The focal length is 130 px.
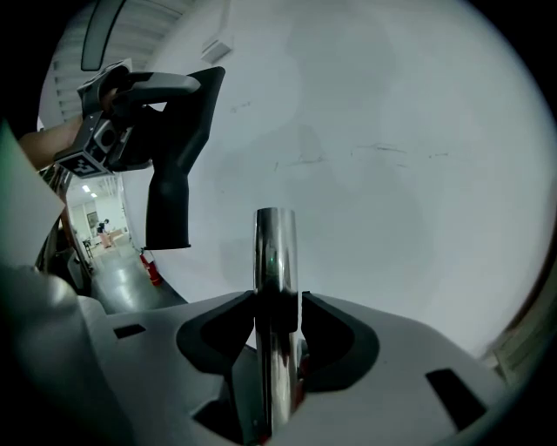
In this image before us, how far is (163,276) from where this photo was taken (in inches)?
38.94

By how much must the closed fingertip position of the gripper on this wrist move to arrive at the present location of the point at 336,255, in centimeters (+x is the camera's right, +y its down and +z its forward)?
(12.0, 0.9, 13.2)

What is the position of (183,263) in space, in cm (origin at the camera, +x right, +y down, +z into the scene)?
(-49.5, 20.9, 58.0)

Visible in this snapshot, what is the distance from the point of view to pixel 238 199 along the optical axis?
11.96 inches

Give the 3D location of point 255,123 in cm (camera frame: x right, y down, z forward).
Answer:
(-4.8, -20.9, 23.2)

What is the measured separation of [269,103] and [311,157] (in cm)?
14.5

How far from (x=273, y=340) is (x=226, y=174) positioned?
1.077 feet

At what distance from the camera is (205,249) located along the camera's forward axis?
42.7 cm

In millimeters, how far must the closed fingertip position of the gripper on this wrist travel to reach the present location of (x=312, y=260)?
178

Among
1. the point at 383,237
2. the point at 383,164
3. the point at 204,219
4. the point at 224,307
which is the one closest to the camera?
the point at 224,307

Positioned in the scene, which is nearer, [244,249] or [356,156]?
[356,156]

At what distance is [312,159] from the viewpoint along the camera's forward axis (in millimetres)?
211

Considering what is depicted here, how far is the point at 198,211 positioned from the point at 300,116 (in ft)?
1.263

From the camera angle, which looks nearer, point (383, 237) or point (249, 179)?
point (383, 237)

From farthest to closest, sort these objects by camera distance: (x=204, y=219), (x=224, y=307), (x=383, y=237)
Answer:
(x=204, y=219) → (x=383, y=237) → (x=224, y=307)

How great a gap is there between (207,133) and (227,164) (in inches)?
7.85

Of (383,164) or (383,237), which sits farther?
(383,237)

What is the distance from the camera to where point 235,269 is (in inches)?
14.90

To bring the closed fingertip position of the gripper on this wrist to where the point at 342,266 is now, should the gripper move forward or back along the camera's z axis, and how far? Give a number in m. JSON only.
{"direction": "forward", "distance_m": 0.131}

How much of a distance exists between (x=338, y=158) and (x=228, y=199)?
263 millimetres

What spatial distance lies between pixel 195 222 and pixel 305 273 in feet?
1.283

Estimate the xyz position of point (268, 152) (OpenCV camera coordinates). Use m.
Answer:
(-0.019, -0.140, 0.242)

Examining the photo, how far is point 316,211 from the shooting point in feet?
0.767

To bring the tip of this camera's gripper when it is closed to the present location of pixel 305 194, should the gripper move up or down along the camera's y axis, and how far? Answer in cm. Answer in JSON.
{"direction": "up", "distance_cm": 10.6}

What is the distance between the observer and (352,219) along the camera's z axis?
208 millimetres

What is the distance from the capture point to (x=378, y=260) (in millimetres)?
203

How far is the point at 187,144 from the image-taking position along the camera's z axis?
3.62 inches
